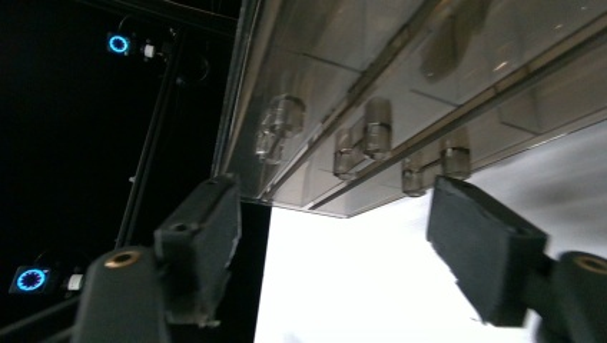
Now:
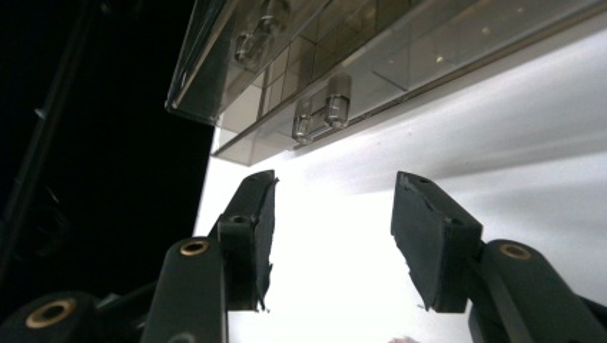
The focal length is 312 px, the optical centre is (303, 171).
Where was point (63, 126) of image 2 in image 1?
[150, 188]
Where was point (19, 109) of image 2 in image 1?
[117, 177]
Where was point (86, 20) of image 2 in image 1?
[165, 94]
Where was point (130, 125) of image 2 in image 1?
[204, 180]
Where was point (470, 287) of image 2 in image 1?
on the gripper
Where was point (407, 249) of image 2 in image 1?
on the gripper
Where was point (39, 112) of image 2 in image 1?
[131, 178]
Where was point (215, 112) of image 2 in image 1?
[257, 193]
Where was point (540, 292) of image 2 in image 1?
on the gripper
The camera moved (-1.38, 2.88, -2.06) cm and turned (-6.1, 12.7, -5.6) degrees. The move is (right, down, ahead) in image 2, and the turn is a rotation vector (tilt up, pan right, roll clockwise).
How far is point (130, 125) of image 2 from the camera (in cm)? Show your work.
Match in image 1: (204, 180)
Lens distortion: small
Corrected for the turn = (204, 180) rotated by (6.1, -12.7, 5.6) degrees = (121, 131)
Shift in x = 121 - 130 = -9 px, too small to triangulate
Estimated depth ~ 106.1 cm
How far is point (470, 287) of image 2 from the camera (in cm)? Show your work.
Match in image 1: it moves with the camera, so can't triangulate
Estimated depth ~ 6.8 cm
